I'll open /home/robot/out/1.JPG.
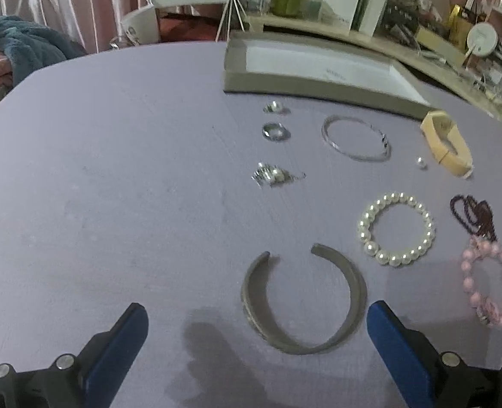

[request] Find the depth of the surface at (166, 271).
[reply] 5.7 inches
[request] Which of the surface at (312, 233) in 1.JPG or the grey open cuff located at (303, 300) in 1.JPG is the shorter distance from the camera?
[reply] the grey open cuff located at (303, 300) in 1.JPG
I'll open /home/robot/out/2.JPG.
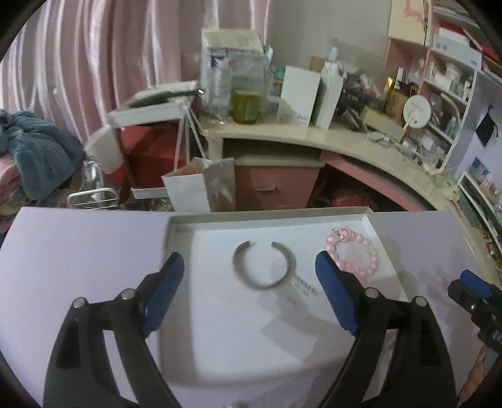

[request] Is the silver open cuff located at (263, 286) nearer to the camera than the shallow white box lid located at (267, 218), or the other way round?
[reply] the silver open cuff
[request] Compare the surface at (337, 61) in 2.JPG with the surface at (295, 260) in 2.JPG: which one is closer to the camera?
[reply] the surface at (295, 260) in 2.JPG
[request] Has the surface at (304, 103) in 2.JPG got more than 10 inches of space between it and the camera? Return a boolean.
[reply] true
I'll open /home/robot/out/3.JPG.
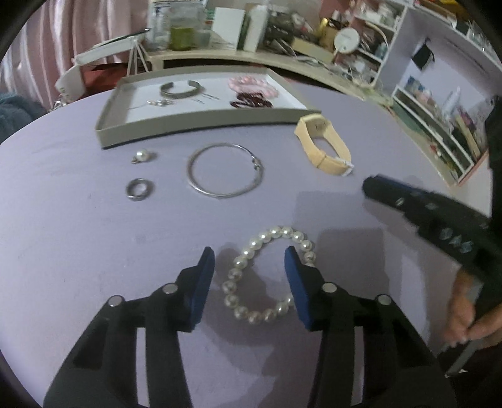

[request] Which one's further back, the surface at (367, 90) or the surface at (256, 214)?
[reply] the surface at (367, 90)
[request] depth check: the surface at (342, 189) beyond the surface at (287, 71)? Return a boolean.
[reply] false
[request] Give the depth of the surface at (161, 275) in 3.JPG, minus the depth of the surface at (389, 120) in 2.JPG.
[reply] -19.7 inches
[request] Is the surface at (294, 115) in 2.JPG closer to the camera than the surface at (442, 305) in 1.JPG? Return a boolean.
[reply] false
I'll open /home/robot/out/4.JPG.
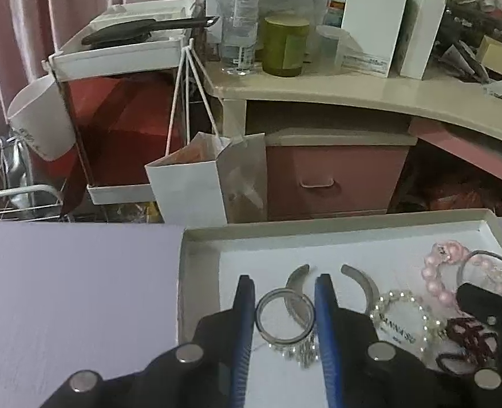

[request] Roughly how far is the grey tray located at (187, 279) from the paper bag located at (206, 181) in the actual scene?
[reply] 11.0 inches
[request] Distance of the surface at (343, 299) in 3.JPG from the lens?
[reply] 2.6 inches
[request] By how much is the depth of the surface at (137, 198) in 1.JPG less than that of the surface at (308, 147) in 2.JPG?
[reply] 18.6 inches
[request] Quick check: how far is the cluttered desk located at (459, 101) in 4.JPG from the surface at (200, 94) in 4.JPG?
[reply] 19.2 inches
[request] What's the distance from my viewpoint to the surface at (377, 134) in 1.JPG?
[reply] 9.9 inches
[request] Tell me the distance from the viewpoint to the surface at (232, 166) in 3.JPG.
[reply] 7.2 inches
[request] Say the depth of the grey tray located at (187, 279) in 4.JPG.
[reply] 10.1 inches
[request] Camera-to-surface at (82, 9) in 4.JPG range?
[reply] 27.7 inches
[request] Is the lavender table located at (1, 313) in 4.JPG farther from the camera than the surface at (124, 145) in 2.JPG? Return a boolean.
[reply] false
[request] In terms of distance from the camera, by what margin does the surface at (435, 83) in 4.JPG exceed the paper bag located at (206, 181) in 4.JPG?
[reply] 4.2 inches
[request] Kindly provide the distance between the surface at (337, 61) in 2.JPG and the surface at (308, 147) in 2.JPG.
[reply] 18.0 inches
